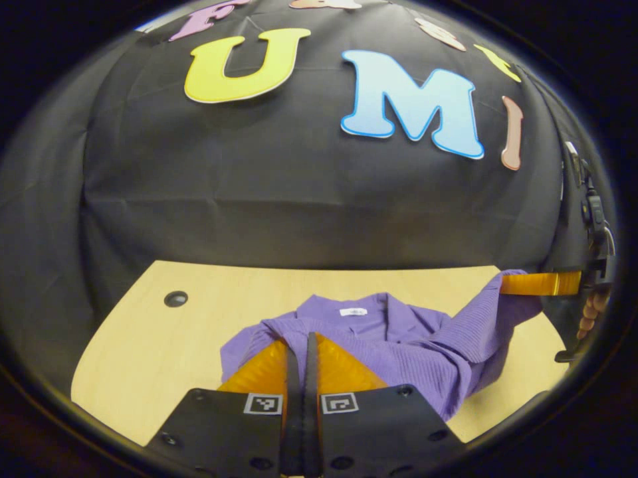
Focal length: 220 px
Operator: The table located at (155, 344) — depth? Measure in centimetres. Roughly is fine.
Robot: 26 centimetres
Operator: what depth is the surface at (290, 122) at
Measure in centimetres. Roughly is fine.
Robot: 40 centimetres
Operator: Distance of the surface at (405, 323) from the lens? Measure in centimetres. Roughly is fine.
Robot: 38 centimetres
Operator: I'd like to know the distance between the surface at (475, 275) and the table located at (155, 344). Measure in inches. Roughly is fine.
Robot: 35 inches
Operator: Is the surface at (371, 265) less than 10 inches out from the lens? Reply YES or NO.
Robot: NO
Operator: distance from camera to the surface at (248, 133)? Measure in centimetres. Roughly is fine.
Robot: 41 centimetres
